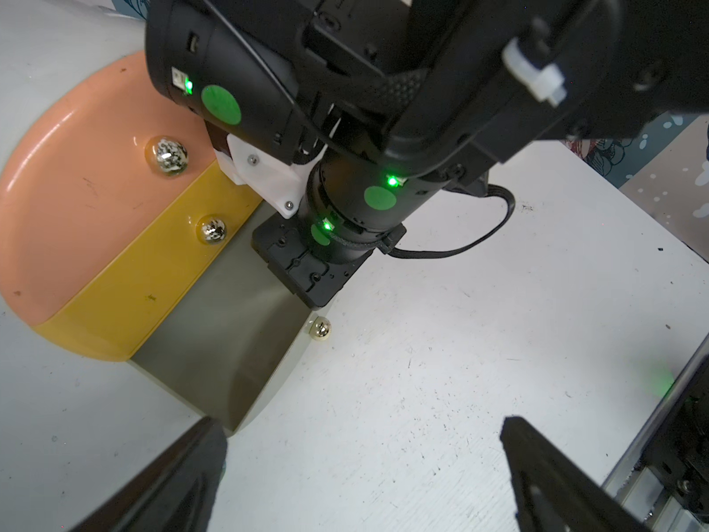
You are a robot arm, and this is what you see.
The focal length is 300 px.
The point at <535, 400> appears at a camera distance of 34.4 cm.
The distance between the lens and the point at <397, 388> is 34.0 cm.
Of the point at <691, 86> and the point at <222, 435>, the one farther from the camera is the point at <222, 435>.
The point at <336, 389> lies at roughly 33.4 cm from the camera.
